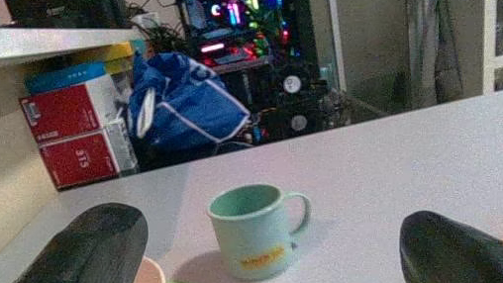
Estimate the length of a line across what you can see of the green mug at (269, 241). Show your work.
True size ≈ 10.0 cm
Endpoints: (250, 184), (280, 272)
Size in the image = √((280 - 250)² + (272 - 184)²) = 93 px
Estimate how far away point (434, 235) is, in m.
0.085
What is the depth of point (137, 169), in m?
0.939
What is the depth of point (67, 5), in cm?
99.1
